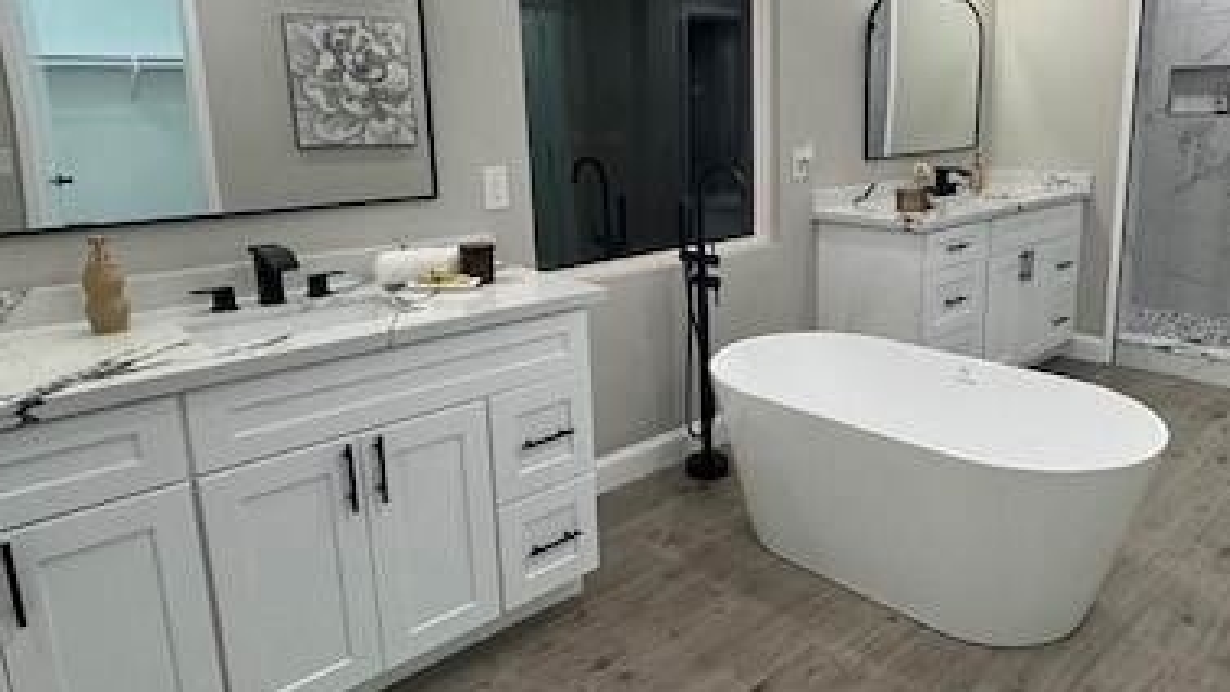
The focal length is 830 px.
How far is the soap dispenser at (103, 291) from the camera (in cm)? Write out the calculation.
Edge pixels: (92, 236), (113, 334)
Real span ≈ 21.2 cm
Span in the image = sqrt((113 - 92)^2 + (334 - 236)^2) = 100 px
Depth = focal length * real span / span in the image = 830 * 21.2 / 100 = 176.0 cm
